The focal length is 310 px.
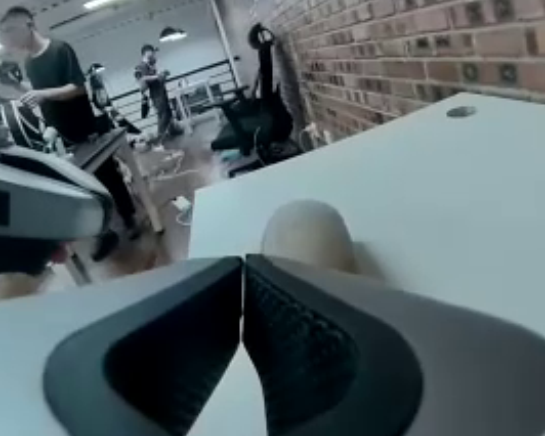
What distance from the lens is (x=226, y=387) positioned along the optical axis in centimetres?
23.3

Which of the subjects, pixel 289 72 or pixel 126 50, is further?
pixel 126 50

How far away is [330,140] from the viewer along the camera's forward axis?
166.0cm

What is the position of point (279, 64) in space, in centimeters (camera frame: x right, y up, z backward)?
(6.9, 112.0, -209.5)

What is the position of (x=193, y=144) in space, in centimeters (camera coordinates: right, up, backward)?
(-98.4, 88.6, -371.7)

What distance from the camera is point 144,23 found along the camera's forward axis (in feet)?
11.083

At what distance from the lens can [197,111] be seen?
12.777 ft

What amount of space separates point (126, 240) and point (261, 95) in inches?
54.98

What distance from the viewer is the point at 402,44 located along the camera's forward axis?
70.0 centimetres

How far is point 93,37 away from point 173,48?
1.205 metres

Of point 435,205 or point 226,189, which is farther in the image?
point 226,189

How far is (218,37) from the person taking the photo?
11.774 feet

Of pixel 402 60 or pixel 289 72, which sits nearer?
pixel 402 60

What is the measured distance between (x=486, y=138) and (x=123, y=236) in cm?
225.4

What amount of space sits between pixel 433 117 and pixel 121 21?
172.67 inches

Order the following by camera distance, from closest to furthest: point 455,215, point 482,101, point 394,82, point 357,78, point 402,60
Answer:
point 455,215 → point 482,101 → point 402,60 → point 394,82 → point 357,78

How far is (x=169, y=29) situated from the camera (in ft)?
11.112

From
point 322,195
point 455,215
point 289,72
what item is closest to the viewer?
point 455,215

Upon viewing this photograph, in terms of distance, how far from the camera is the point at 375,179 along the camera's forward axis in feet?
1.404

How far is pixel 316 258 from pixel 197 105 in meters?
4.060

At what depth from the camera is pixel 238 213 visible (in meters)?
0.458

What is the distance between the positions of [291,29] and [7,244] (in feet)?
5.597

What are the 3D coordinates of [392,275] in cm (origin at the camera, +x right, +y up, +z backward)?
(10.6, -5.4, -28.4)
